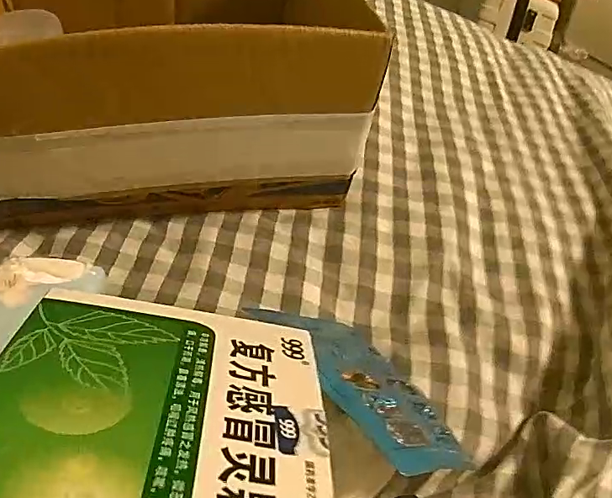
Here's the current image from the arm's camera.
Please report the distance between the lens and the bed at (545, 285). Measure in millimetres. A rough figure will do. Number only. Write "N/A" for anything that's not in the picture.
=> 274
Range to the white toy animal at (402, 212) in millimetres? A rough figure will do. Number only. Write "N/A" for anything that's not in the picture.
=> N/A
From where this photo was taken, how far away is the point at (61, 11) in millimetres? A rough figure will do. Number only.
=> 324
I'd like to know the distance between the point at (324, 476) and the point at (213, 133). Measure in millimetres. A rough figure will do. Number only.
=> 175
